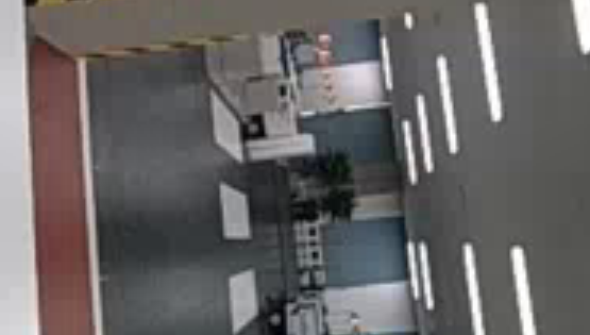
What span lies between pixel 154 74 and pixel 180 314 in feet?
5.343

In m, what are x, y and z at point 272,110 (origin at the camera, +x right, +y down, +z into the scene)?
(-0.312, -0.768, 9.212)

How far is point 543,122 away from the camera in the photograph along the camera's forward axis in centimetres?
527.3

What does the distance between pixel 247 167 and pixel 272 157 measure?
47.9cm

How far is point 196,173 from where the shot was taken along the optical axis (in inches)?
226.05

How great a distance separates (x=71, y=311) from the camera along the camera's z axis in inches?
111.52

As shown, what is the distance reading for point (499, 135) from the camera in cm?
659.4

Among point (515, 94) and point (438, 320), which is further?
point (438, 320)

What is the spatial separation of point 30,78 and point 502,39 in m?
4.572

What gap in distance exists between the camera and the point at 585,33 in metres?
4.166

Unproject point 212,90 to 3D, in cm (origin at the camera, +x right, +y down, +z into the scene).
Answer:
(-84.7, -77.6, 695.3)

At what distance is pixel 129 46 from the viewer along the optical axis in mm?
2925

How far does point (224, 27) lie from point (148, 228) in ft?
5.558

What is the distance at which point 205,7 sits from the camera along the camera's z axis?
8.438 ft

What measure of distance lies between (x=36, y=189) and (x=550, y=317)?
175.07 inches

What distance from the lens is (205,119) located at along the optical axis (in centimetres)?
648.1

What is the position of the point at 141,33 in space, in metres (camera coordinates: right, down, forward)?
(-0.630, -0.550, 2.788)

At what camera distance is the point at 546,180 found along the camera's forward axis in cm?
531.8

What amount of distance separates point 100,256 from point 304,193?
7.374 meters
